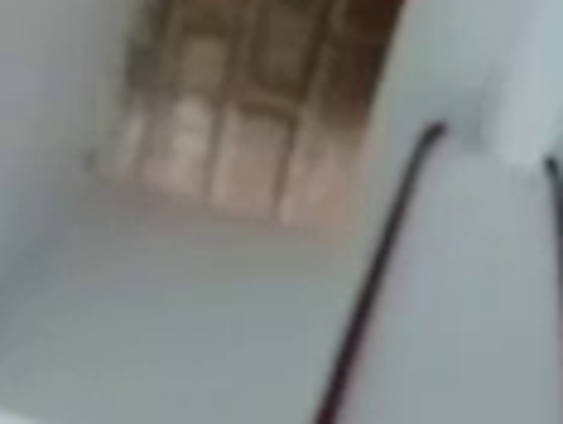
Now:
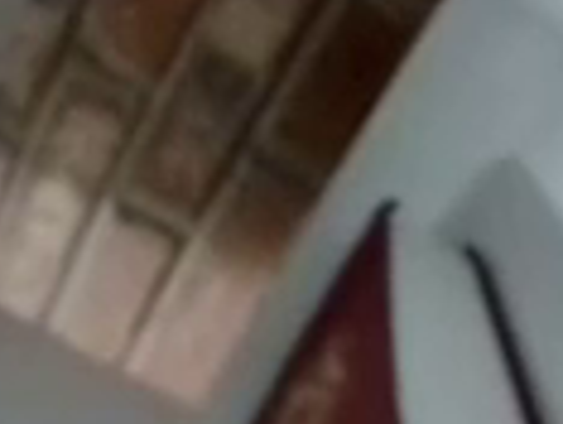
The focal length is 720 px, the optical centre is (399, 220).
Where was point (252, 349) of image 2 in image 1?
[359, 207]
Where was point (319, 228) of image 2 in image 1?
[389, 92]
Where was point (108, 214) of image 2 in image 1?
[234, 113]
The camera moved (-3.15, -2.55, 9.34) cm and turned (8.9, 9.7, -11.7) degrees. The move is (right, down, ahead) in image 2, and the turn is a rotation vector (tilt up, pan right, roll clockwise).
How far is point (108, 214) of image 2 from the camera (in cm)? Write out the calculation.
Same point in image 1: (234, 113)
Lens distortion: too large to triangulate
Depth by eye ~ 40.8 cm
